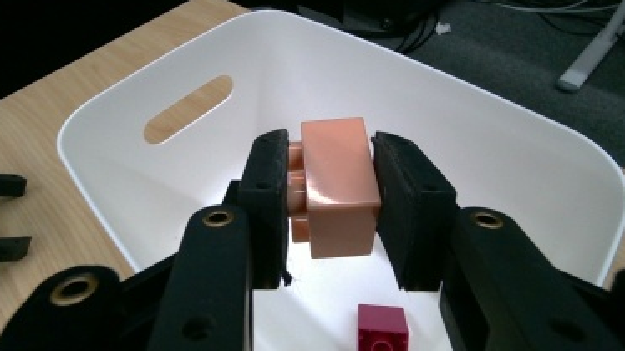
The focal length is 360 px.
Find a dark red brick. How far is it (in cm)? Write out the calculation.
Pixel: (381, 328)
Opposite edges: (358, 327), (408, 327)
Size in pixels = 408 - 358 = 50 px
Physical size ~ 3.1 cm
Distance from the camera = focal length * physical size / size in pixels = 360 * 3.1 / 50 = 22.3 cm
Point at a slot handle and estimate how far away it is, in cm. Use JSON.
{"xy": [189, 106], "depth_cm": 44.2}
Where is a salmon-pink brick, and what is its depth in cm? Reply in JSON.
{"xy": [333, 189], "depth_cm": 9.6}
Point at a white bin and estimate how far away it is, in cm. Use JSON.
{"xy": [533, 157], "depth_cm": 19.1}
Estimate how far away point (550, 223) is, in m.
0.198
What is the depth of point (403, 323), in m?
0.229
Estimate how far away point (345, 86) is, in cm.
27.0
